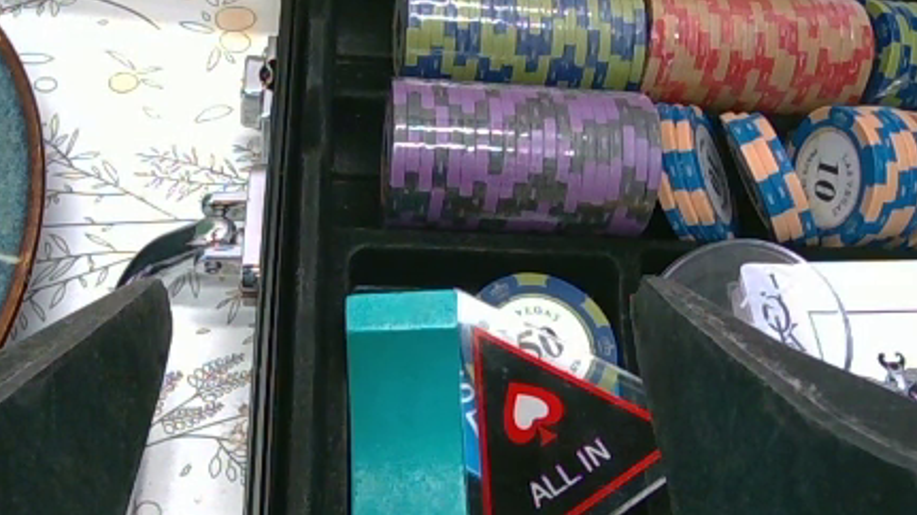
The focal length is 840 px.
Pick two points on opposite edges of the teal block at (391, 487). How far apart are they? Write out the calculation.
Actual size ≈ 2.4 cm
Edges: (351, 488), (464, 487)
Size in the image = sqrt((464 - 351)^2 + (488 - 487)^2) = 113 px
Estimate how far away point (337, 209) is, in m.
0.209
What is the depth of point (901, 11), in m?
0.244
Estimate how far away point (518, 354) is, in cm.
19.8
